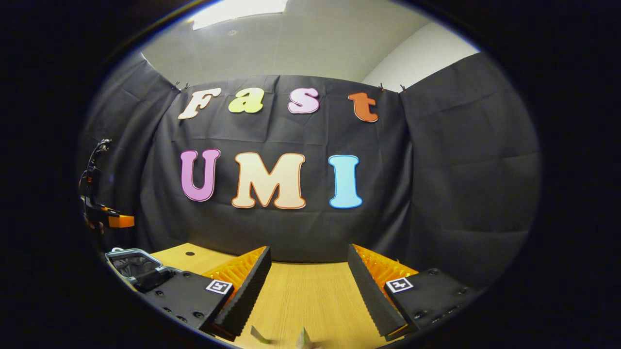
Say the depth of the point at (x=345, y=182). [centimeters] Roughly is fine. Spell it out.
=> Seventy-seven centimetres
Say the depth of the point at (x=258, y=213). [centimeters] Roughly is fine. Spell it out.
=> Sixty-nine centimetres
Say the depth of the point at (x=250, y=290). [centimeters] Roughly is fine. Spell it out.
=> Eight centimetres
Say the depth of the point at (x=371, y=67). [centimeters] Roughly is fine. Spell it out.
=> One hundred sixty-eight centimetres
